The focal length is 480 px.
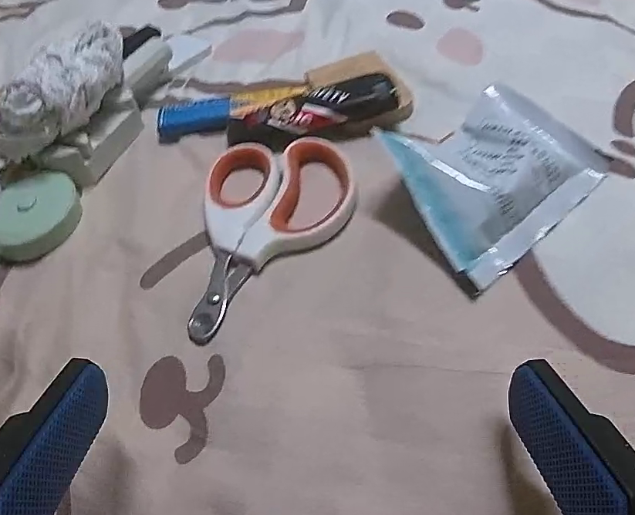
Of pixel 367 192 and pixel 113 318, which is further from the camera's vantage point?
pixel 367 192

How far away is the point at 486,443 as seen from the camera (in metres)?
0.12

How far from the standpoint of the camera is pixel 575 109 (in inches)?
8.21

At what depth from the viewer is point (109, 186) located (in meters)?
0.21

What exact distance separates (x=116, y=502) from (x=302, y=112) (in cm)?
17.1

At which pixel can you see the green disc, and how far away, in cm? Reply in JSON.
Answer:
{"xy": [33, 218], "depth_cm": 18.3}

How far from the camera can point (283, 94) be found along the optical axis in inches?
8.92

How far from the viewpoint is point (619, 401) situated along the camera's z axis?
4.74 inches

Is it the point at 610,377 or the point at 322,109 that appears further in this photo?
the point at 322,109

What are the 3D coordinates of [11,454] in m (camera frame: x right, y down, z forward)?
(-0.055, 0.037, 0.068)

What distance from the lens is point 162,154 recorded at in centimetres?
22.0

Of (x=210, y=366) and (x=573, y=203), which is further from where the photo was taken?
(x=573, y=203)

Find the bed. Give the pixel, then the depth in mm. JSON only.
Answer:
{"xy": [346, 469], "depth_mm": 123}

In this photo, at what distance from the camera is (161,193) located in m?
0.20

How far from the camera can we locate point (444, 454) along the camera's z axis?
121mm

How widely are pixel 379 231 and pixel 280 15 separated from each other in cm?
20.9

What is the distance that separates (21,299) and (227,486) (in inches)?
4.58

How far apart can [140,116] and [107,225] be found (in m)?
0.08

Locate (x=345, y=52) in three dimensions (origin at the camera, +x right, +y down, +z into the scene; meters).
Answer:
(0.016, -0.118, 0.257)
